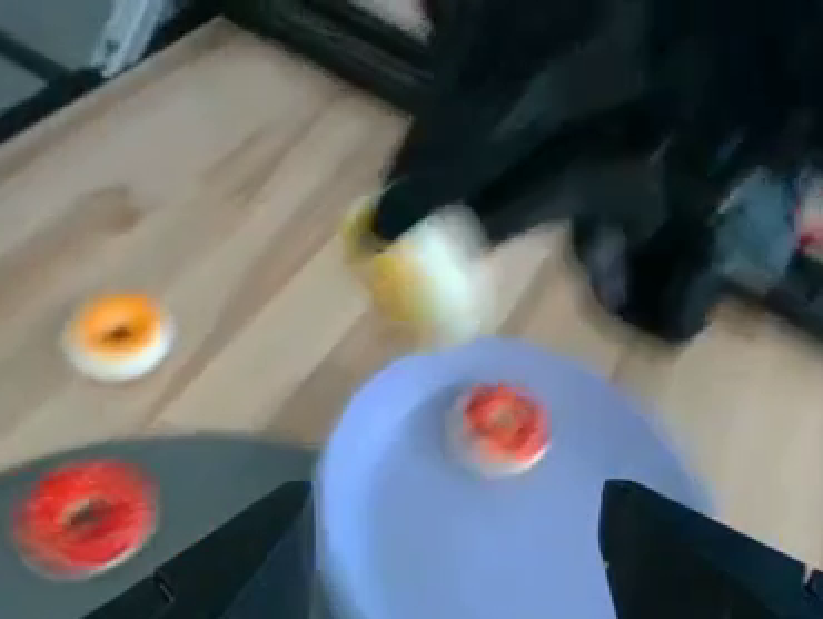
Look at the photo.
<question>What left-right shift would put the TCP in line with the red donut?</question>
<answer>3.5 centimetres right</answer>
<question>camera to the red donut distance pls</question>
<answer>~36.4 centimetres</answer>
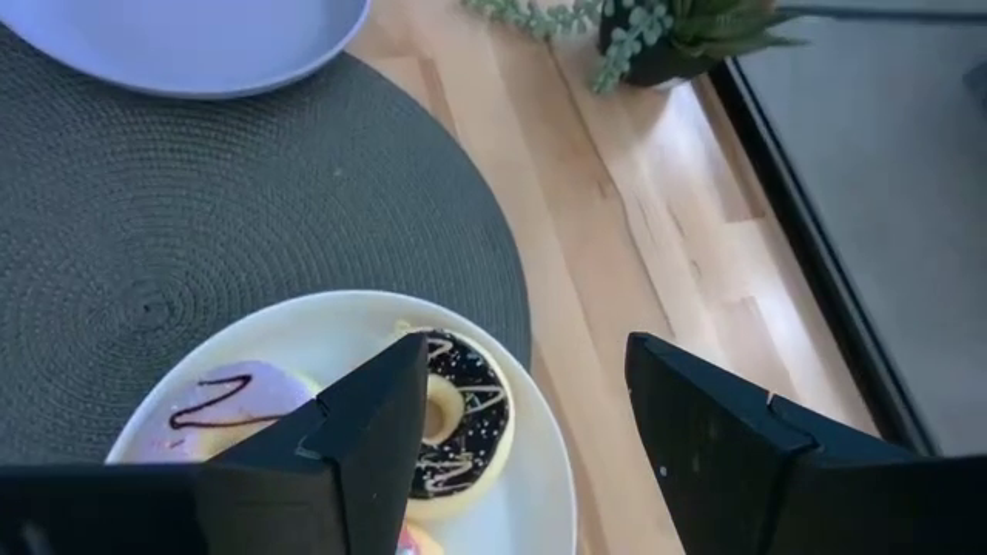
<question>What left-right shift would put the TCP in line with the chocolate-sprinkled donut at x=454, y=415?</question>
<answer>2.7 centimetres left</answer>
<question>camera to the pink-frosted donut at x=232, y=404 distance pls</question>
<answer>~19.5 centimetres</answer>
